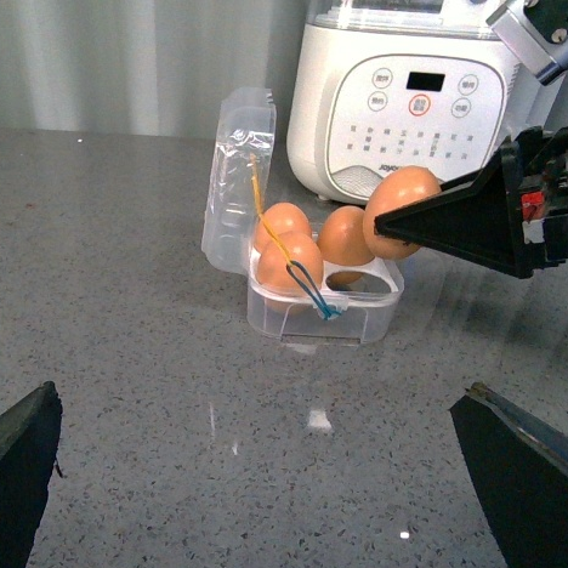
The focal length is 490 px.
Along the gripper's pointing direction, would the open box at (324, 299) lie beyond a 30 cm advance? (yes/no)
no
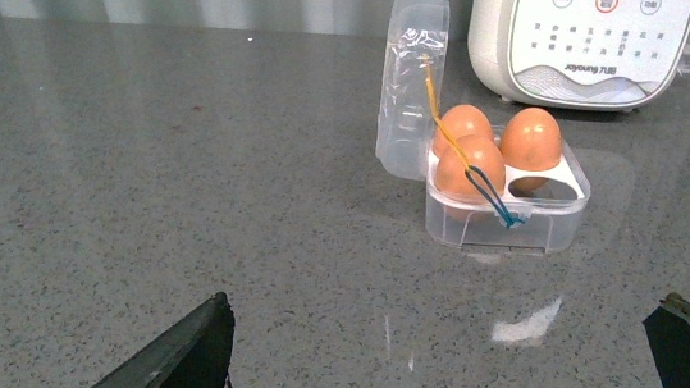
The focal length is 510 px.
Along the gripper's pointing direction, would the white cooker at (601, 5) lie beyond a 50 cm advance? (yes/no)
no
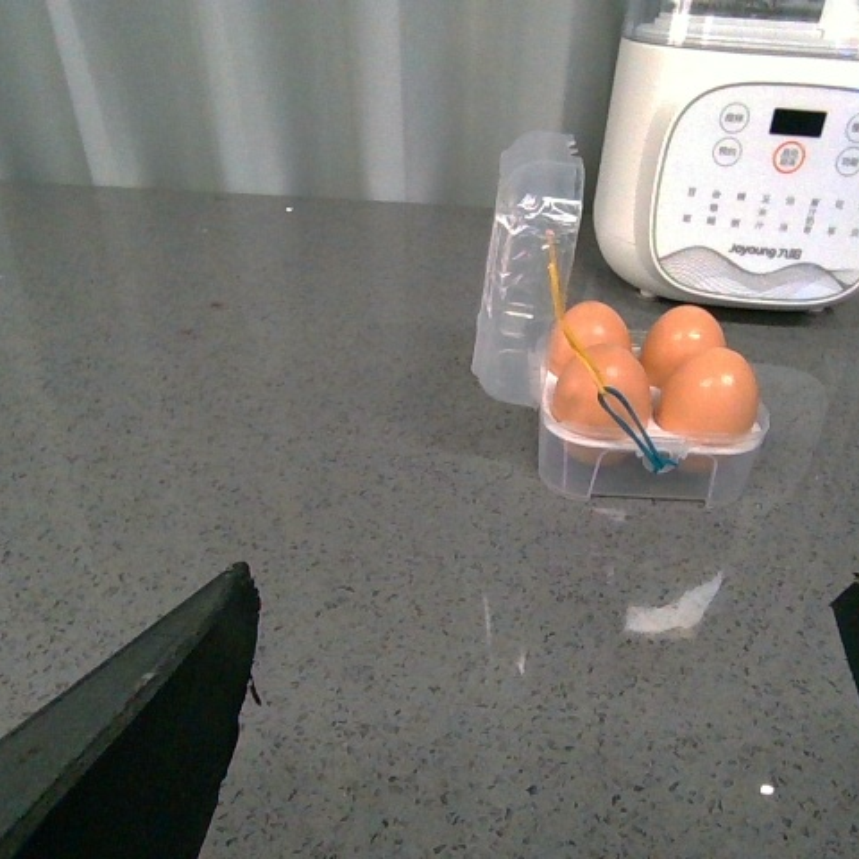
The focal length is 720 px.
Along the gripper's pointing direction, would the box at (646, 469) lie beyond a 10 cm advance? (yes/no)
yes
